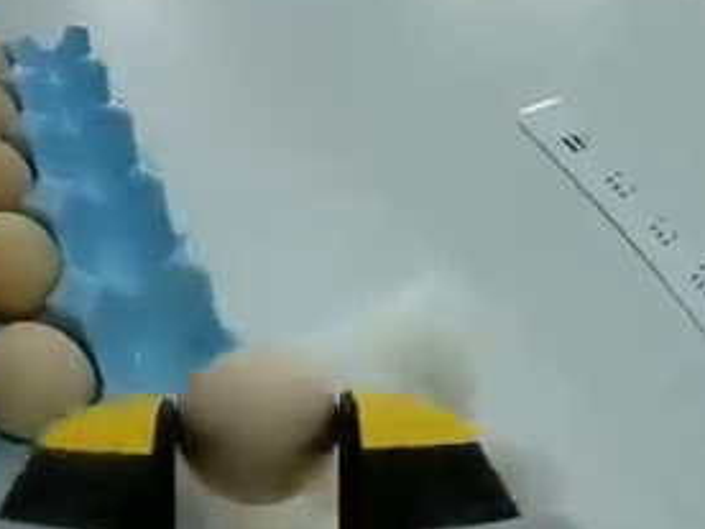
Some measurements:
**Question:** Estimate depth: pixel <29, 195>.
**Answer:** About 18.7 cm

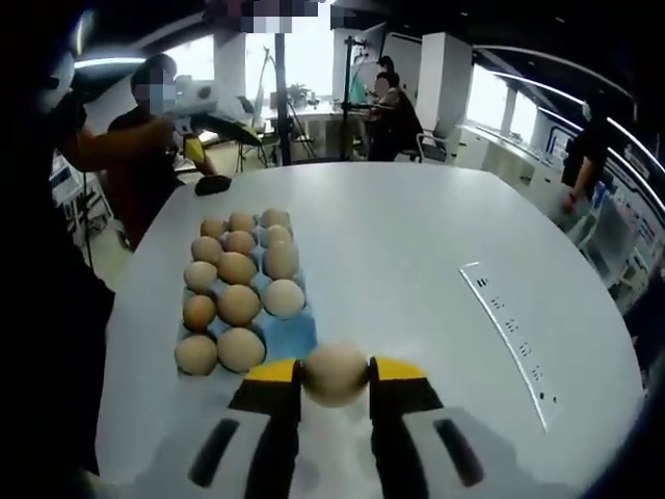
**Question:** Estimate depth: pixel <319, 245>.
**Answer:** About 32.8 cm

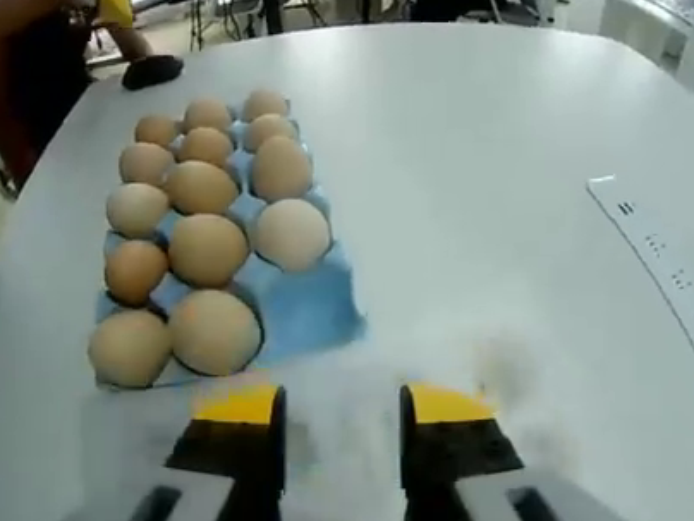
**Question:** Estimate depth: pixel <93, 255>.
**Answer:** About 23.3 cm

